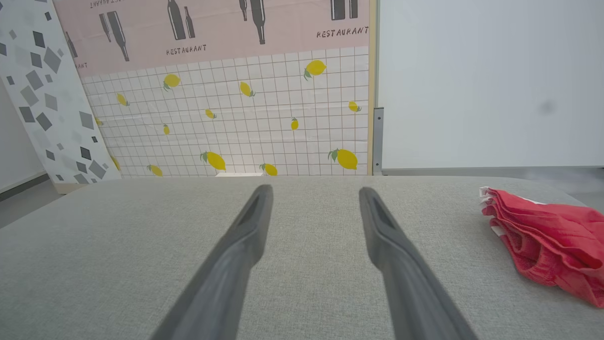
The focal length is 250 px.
Input: Pick the nearer of point (127, 74) and point (321, 209).
(A) point (321, 209)
(B) point (127, 74)
Output: (A) point (321, 209)
Input: Could you estimate how far point (153, 91) is from the camera?
(A) 224.5 cm
(B) 104.0 cm
Output: (B) 104.0 cm
Input: please estimate depth for the garment at (557, 241)
(A) 23.0 cm
(B) 7.7 cm
(C) 13.3 cm
Output: (A) 23.0 cm
Input: Tell me how far into the scene point (426, 102) sits, measured from the camera.
(A) 96.6 cm
(B) 57.1 cm
Output: (A) 96.6 cm
Input: Which lies at the greater depth: point (522, 81) or point (62, 109)?
(A) point (62, 109)
(B) point (522, 81)
Output: (A) point (62, 109)
Input: What distance is point (175, 278) from the camera at?
(A) 29.0 cm
(B) 17.9 cm
Output: (A) 29.0 cm
